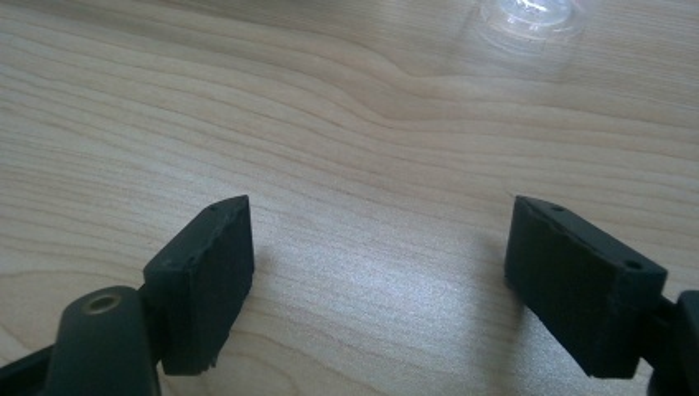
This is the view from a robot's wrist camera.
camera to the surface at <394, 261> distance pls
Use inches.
4.2 inches

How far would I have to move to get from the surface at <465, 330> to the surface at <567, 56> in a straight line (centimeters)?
12.3 centimeters

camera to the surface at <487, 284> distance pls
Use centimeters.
10.2 centimeters

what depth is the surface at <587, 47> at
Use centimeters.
15.1 centimeters

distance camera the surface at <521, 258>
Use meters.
0.084 meters

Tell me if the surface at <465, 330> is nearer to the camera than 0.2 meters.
yes

